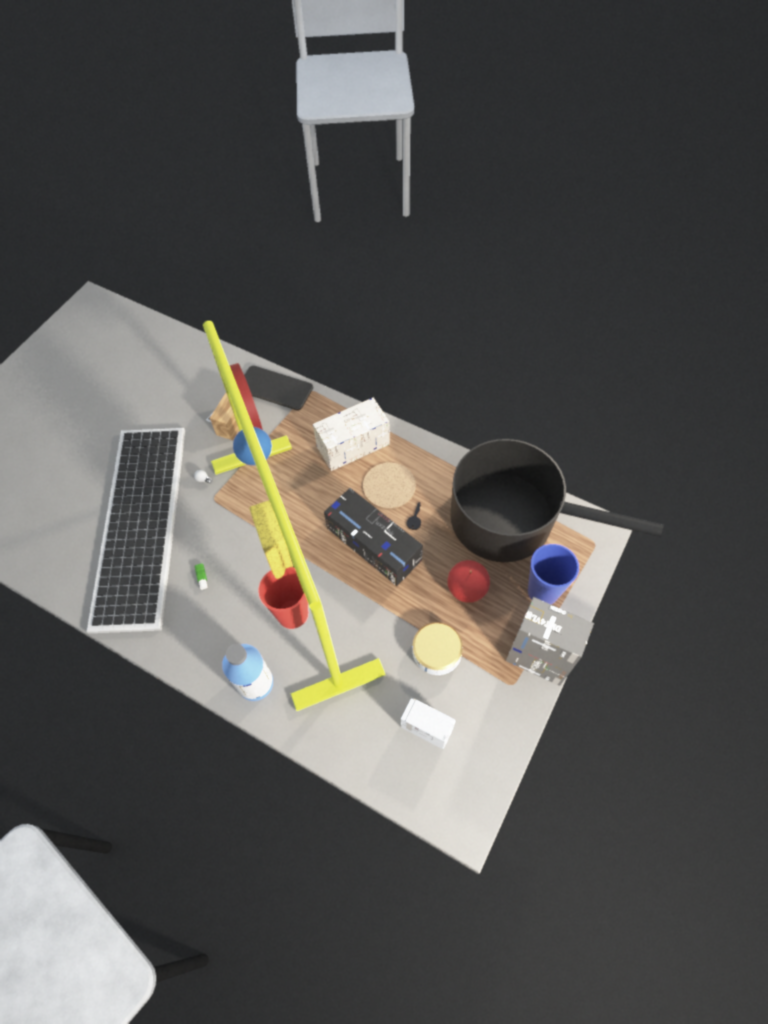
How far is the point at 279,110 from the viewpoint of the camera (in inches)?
134.25

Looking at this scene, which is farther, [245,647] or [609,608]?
[609,608]

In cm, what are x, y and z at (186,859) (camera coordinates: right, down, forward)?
(-51.5, 90.7, 183.9)

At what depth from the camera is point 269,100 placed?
3.451 metres

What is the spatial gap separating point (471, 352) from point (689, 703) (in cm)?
142.0

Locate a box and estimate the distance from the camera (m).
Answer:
(373, 536), 1.260 m

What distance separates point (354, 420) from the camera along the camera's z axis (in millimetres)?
1369

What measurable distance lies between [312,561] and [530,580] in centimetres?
39.9

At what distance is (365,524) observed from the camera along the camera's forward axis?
1.272 meters

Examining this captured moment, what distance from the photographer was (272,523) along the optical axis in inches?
37.88

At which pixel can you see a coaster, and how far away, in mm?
[389, 485], 1385 mm

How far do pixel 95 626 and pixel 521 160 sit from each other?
2874mm

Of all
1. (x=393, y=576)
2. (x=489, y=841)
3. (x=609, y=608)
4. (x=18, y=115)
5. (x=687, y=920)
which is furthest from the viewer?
(x=18, y=115)

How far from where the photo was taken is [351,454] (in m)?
1.396

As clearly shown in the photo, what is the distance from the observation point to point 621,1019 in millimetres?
1656

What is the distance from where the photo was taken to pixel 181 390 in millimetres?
1518

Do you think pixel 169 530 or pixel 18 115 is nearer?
pixel 169 530

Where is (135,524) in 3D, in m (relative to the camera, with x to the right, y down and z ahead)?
(-0.473, 0.024, 1.342)

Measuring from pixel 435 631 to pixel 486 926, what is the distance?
3.294 ft
